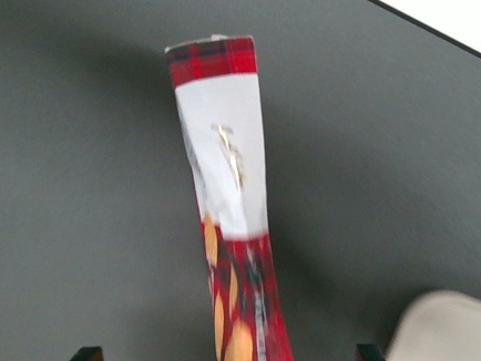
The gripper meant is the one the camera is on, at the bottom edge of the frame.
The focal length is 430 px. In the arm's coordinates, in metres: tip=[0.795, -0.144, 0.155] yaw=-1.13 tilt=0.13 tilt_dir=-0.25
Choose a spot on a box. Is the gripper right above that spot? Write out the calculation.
Box: pixel (238, 306)
Spot straight below the gripper: (224, 309)
Error right in the image ≈ 0.007 m
Error up in the image ≈ 0.003 m
Image right, in the arm's axes = (cos(yaw), sin(yaw)) = (cos(-1.13), sin(-1.13)) = (0.427, -0.904)
Image up, in the arm's axes = (-sin(yaw), cos(yaw)) = (0.904, 0.427)
Move = error right * image right + error up * image up = 0.007 * (0.427, -0.904) + 0.003 * (0.904, 0.427) = (0.006, -0.005) m
Goal = tip + move = (0.795, -0.144) + (0.006, -0.005) = (0.801, -0.149) m
Distance to move = sqrt(0.006^2 + (-0.005)^2) = 0.008 m
Lined up (within 0.02 m)? 0.008 < 0.02, so yes
